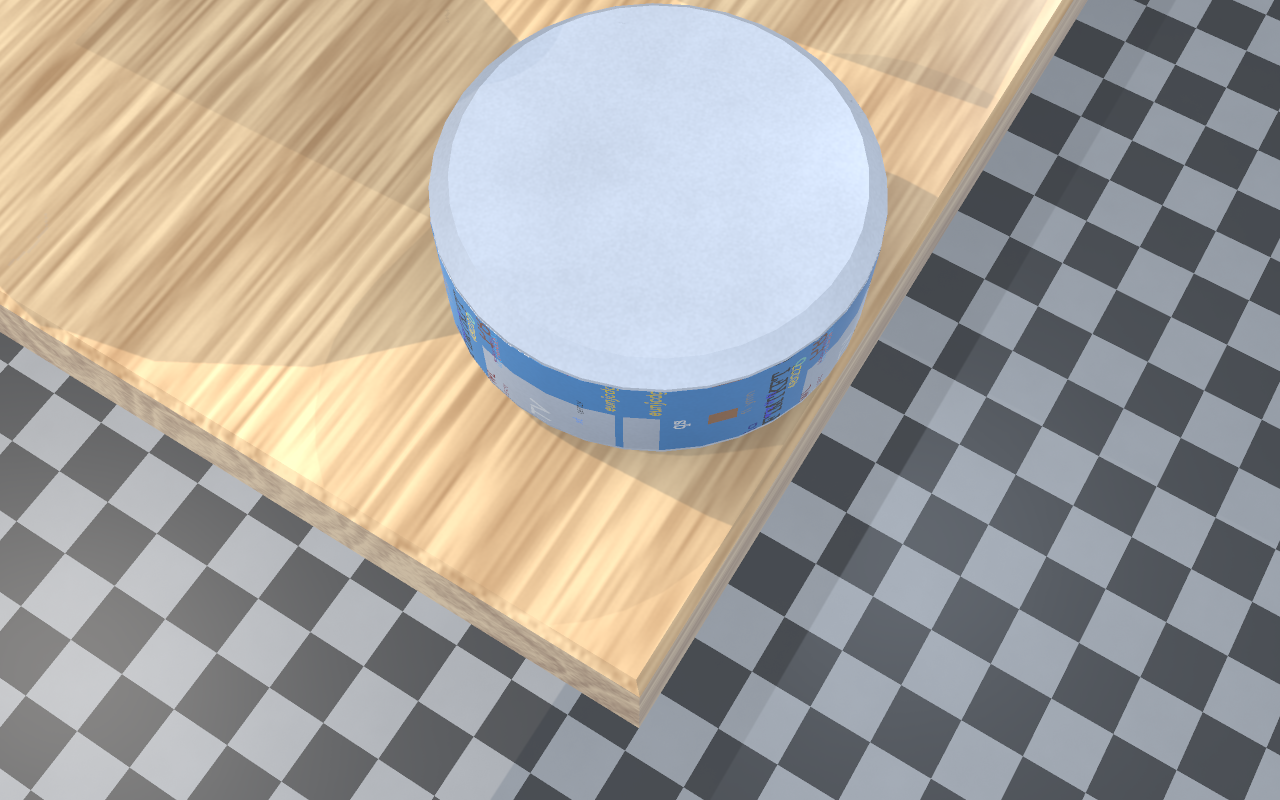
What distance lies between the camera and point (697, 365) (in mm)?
245

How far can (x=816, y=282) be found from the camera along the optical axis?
250mm

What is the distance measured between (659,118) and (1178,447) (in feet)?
2.880

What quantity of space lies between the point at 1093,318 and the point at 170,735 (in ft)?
2.409

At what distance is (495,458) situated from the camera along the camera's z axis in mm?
274

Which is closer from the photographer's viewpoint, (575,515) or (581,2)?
(575,515)

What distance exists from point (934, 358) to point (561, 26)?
837 mm

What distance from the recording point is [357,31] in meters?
0.318

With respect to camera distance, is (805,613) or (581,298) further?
(805,613)

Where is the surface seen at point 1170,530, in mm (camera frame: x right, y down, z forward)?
(379, 93, 1018)

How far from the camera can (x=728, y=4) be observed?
322 millimetres

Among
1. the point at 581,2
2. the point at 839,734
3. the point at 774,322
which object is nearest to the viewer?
the point at 774,322

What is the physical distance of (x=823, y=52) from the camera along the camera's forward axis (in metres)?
0.316

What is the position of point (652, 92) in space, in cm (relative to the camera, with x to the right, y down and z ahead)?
(0.2, -5.8, 26.8)

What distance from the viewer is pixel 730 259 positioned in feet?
0.828

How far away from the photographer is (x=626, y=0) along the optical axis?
0.322 m

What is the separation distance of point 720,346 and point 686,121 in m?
0.047
